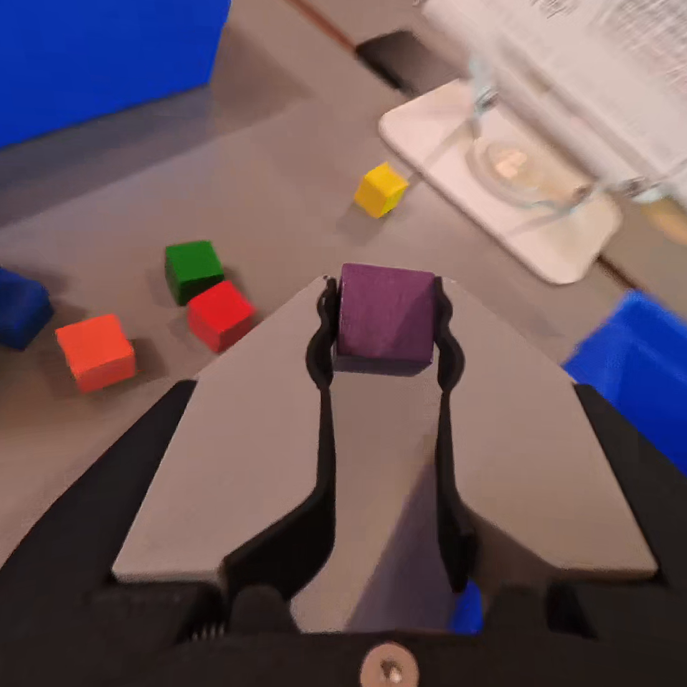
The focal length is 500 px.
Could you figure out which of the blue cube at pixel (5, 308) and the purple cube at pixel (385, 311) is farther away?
The blue cube lies farther out.

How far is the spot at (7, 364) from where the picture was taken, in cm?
25.8 cm, roughly.

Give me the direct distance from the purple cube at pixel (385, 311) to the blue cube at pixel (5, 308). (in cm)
20.1 cm or so.

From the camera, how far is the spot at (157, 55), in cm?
Roughly 33.6 cm from the viewpoint.

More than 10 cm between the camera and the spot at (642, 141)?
yes

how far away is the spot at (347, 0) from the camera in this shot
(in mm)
531 mm.

